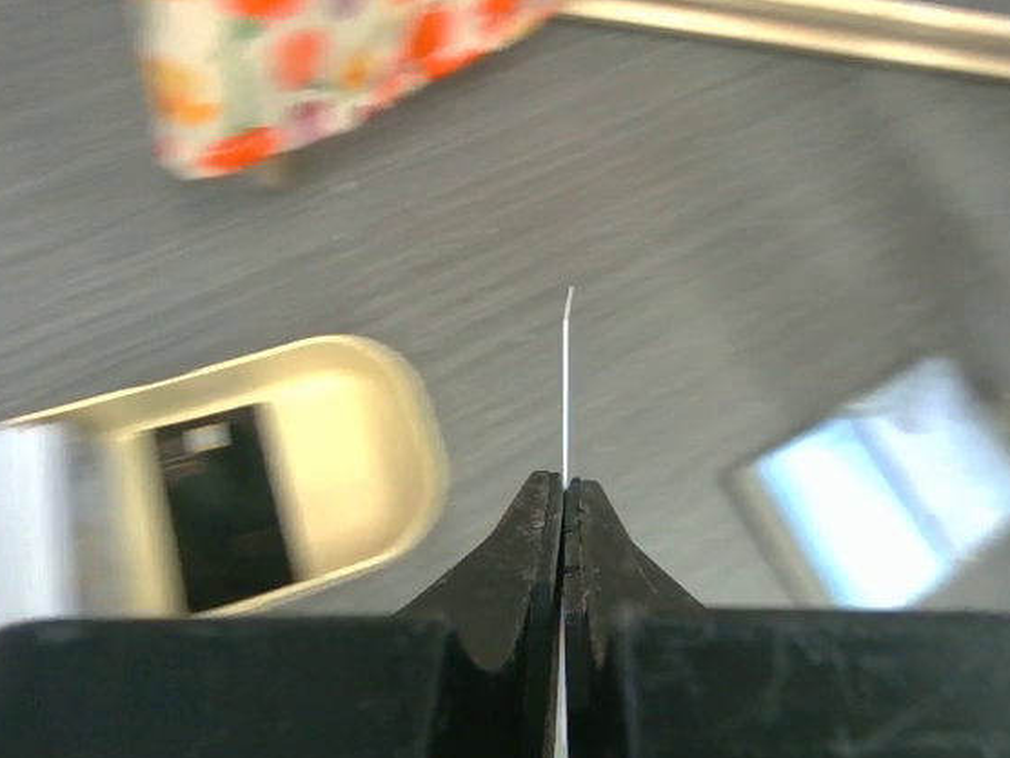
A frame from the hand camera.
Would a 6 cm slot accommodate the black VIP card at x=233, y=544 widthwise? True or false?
true
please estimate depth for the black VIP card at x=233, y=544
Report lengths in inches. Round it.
14
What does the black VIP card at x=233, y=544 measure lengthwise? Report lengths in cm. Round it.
8
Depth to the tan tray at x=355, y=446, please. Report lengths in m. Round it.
0.37
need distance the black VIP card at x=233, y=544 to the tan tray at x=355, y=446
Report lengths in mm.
68
